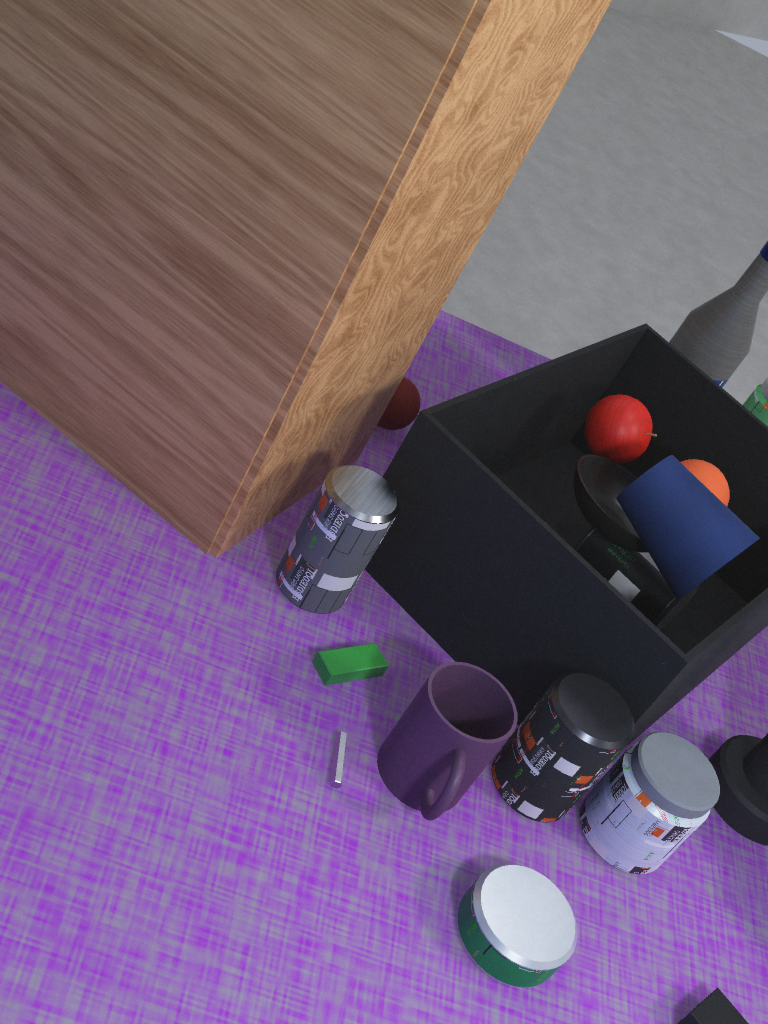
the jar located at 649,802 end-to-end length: 116 millimeters
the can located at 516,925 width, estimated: 82 millimeters
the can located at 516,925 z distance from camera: 963 millimeters
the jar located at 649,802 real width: 78 millimeters
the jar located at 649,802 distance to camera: 1044 millimeters
